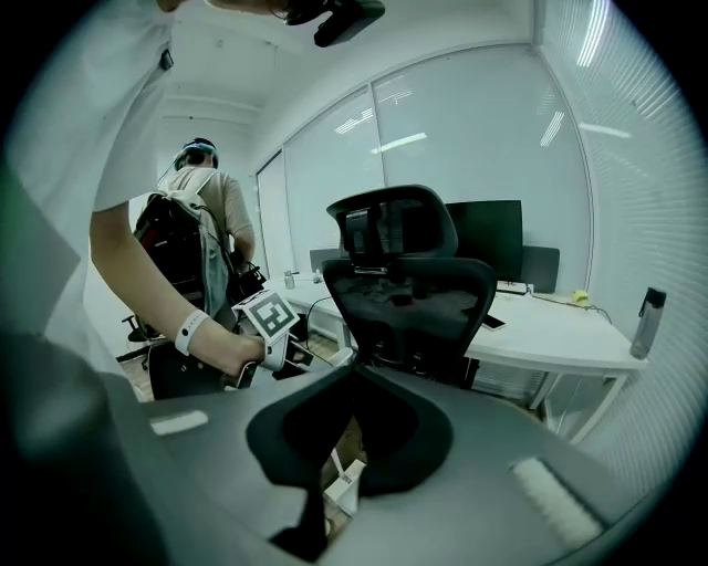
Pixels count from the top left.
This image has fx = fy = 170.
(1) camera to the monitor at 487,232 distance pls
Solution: 660 millimetres.
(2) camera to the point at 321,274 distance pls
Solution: 1604 millimetres.
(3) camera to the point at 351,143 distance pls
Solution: 1128 millimetres.
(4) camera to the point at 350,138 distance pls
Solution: 1123 millimetres.
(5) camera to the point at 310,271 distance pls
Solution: 1777 millimetres.
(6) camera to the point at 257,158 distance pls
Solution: 2065 millimetres.
